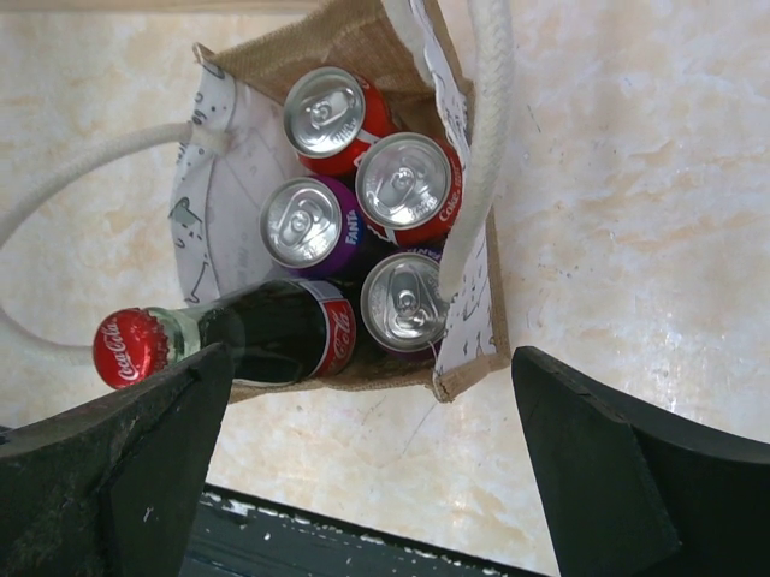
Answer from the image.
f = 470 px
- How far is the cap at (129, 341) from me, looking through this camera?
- From the look of it, the cap at (129, 341) is 15.4 cm from the camera.
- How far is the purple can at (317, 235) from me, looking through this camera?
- From the look of it, the purple can at (317, 235) is 27.6 cm from the camera.
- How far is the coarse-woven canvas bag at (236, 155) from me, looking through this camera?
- From the look of it, the coarse-woven canvas bag at (236, 155) is 30.7 cm from the camera.
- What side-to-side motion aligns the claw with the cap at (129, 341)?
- Measured left/right from the fingertips, the cap at (129, 341) sits 8.0 cm to the left.
